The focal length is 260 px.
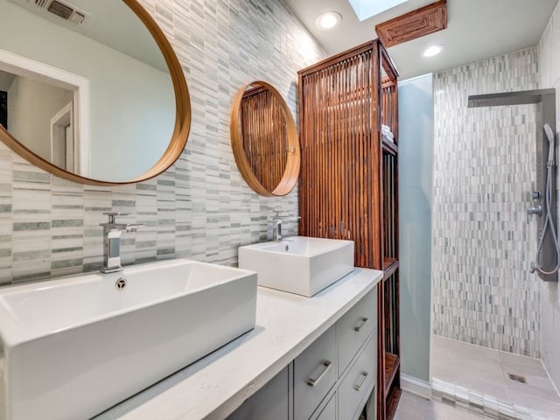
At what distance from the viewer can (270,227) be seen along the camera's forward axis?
4.66 ft

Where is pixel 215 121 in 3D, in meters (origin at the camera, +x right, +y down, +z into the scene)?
(-0.27, -0.38, 1.11)

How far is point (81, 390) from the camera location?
0.37 m

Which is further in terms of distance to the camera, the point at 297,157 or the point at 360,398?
the point at 297,157

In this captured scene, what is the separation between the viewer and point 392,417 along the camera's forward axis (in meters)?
1.58

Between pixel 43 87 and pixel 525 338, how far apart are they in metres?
3.29

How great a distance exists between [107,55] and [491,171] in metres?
2.75

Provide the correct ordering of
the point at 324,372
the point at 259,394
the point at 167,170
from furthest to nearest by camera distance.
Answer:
the point at 167,170
the point at 324,372
the point at 259,394

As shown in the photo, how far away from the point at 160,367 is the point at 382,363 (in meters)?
1.29

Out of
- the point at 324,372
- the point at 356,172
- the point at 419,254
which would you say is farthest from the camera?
the point at 419,254

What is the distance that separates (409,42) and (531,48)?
41.1 inches

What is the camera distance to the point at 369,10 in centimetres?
167

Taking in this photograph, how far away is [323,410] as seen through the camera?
2.62ft

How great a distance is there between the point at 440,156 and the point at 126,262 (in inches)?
105

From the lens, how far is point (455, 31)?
6.12ft

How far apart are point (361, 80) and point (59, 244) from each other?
1504 millimetres

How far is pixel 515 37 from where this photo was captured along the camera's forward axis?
6.38 ft

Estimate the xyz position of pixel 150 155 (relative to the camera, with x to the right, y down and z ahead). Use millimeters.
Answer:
(-440, -187, 893)

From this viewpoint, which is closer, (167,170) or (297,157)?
(167,170)

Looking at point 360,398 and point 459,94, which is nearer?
point 360,398

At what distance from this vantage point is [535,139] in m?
2.07

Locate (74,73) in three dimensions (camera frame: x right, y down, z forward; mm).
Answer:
(-578, -383, 737)

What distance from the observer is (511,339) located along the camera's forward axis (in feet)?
7.16
